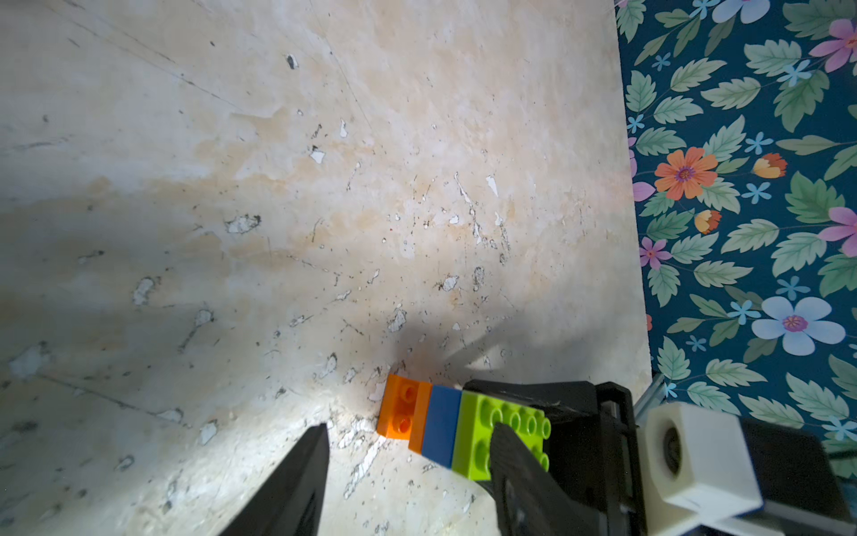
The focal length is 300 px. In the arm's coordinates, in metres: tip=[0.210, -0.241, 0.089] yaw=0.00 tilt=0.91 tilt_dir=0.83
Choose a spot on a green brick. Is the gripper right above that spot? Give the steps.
Green brick: at (483, 410)
Where the gripper would land: (314, 394)
Error right in the picture ≈ 0.051 m
Error up in the picture ≈ -0.003 m
Picture right, in the arm's axes = (cos(yaw), sin(yaw)) = (cos(0.00), sin(0.00)) = (1.000, 0.000)
Picture up, in the arm's axes = (-sin(yaw), cos(yaw)) = (0.000, 1.000)
Move = error right × picture right + error up × picture up = 0.051 × (1.000, 0.000) + (-0.003) × (0.000, 1.000) = (0.051, -0.003) m
New position = tip + move = (0.210, -0.241) + (0.051, -0.003) = (0.261, -0.244) m
Length of the move = √(0.051² + (-0.003)²) = 0.051 m
Lined up (within 0.02 m)? 0.051 ≥ 0.02, so no
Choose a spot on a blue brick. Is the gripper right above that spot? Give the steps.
Blue brick: at (442, 416)
Where the gripper would land: (314, 394)
Error right in the picture ≈ 0.046 m
Error up in the picture ≈ -0.009 m
Picture right, in the arm's axes = (cos(yaw), sin(yaw)) = (cos(0.00), sin(0.00)) = (1.000, 0.000)
Picture up, in the arm's axes = (-sin(yaw), cos(yaw)) = (0.000, 1.000)
Move = error right × picture right + error up × picture up = 0.046 × (1.000, 0.000) + (-0.009) × (0.000, 1.000) = (0.046, -0.009) m
New position = tip + move = (0.210, -0.241) + (0.046, -0.009) = (0.256, -0.250) m
Length of the move = √(0.046² + (-0.009)²) = 0.047 m
Lined up (within 0.02 m)? 0.047 ≥ 0.02, so no
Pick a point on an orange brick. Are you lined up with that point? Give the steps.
Orange brick: at (424, 393)
Where the gripper would land: (314, 394)
Error right in the picture ≈ 0.048 m
Error up in the picture ≈ -0.001 m
Picture right, in the arm's axes = (cos(yaw), sin(yaw)) = (cos(0.00), sin(0.00)) = (1.000, 0.000)
Picture up, in the arm's axes = (-sin(yaw), cos(yaw)) = (0.000, 1.000)
Move = error right × picture right + error up × picture up = 0.048 × (1.000, 0.000) + (-0.001) × (0.000, 1.000) = (0.048, -0.001) m
New position = tip + move = (0.210, -0.241) + (0.048, -0.001) = (0.258, -0.242) m
Length of the move = √(0.048² + (-0.001)²) = 0.048 m
Lined up (within 0.02 m)? 0.048 ≥ 0.02, so no
